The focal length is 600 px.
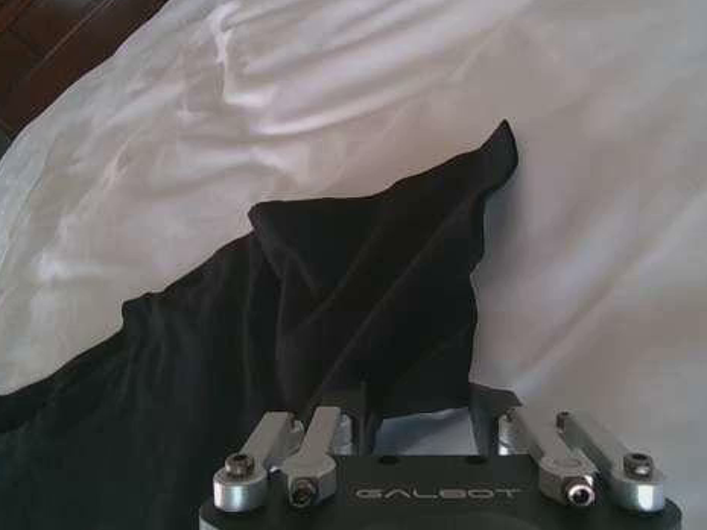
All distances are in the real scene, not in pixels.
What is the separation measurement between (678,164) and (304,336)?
0.165 meters

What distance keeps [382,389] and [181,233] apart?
336mm

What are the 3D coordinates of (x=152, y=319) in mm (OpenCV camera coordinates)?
(-141, 39, 430)

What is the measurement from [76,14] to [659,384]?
3105 mm

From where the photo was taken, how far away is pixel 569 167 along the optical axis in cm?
24.8

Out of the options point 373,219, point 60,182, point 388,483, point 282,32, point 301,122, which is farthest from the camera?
point 60,182

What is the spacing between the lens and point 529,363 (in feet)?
0.688

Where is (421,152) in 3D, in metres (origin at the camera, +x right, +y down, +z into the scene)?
(0.038, -0.062, 0.330)

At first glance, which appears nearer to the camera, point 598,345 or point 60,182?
point 598,345

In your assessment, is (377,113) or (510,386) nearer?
(510,386)

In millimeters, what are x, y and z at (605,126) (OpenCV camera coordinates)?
(107, -59, 247)

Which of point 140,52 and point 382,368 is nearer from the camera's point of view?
point 382,368

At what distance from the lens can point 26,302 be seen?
625 mm

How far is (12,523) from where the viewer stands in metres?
0.371

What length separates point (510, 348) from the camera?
21.9 cm

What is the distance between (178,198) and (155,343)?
0.191m

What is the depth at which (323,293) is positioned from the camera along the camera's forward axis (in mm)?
283

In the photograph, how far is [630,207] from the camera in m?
0.216

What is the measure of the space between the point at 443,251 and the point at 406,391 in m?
0.059

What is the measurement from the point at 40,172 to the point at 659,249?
101.9cm

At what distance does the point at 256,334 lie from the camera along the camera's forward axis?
12.66 inches

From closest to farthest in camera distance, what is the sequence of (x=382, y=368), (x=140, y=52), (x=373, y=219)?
(x=382, y=368)
(x=373, y=219)
(x=140, y=52)

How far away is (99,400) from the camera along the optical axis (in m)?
0.407
